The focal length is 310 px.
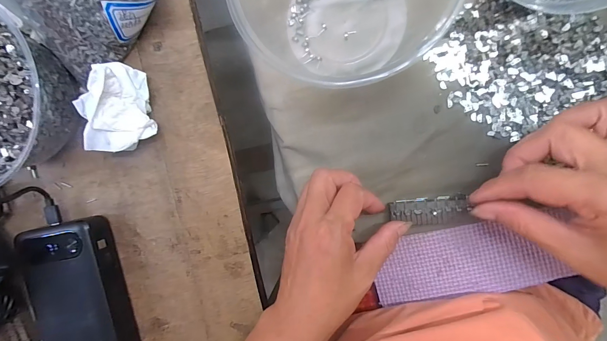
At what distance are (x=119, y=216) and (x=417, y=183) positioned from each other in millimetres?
257

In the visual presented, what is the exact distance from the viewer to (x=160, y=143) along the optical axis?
253 mm

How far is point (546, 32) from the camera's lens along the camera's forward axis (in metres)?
0.224

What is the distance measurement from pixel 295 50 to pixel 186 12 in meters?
0.090

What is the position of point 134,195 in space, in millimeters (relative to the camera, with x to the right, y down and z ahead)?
(-145, 22, 262)

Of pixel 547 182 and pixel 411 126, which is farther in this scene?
pixel 411 126

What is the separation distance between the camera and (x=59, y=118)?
22.9 cm

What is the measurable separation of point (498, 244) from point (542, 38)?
16.1 cm

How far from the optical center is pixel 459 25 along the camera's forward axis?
0.797 ft

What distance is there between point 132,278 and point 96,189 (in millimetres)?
84

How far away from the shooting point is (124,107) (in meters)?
0.231

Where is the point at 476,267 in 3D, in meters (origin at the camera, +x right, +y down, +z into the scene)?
(0.145, 0.082, 0.257)

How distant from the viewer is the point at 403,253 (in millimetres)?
264

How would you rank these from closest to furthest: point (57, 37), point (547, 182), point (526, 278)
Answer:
1. point (547, 182)
2. point (57, 37)
3. point (526, 278)

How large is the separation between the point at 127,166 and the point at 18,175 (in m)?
0.101

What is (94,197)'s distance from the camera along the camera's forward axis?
0.871ft

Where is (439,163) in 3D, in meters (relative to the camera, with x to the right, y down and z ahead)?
(0.112, -0.005, 0.251)

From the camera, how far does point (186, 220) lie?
0.258 m

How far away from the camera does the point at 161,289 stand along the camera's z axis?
0.882 ft

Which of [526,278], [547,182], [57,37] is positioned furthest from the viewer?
[526,278]

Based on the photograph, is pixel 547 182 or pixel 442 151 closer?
pixel 547 182

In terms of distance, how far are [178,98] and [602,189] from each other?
279mm
